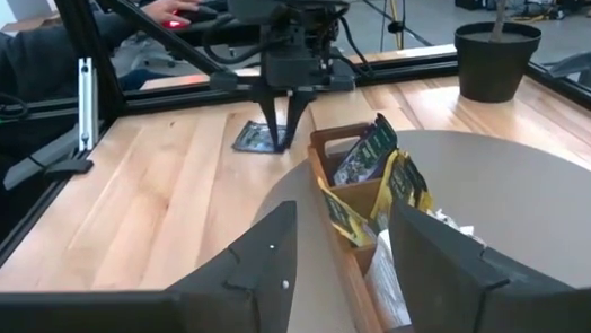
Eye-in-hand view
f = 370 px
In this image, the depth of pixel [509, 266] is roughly 66 mm.
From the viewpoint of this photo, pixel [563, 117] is 490 mm away.
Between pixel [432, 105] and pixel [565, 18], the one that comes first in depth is pixel [432, 105].
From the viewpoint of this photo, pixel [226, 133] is 557 mm away.
